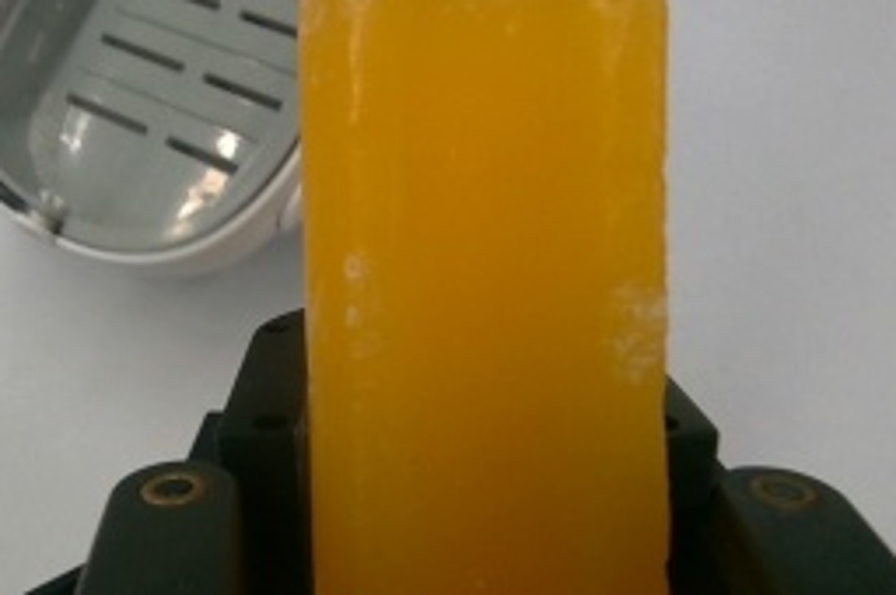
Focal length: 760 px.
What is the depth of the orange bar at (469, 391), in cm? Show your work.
Real size ~ 3.4 cm
Opposite edges: (308, 393), (658, 390)
Size in the image = sqrt((658 - 308)**2 + (393 - 390)**2) = 350 px
Distance = focal length * real size / size in the image = 760 * 3.4 / 350 = 7.4 cm
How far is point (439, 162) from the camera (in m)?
0.07
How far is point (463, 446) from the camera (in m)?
0.07
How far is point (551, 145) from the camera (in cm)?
7.0
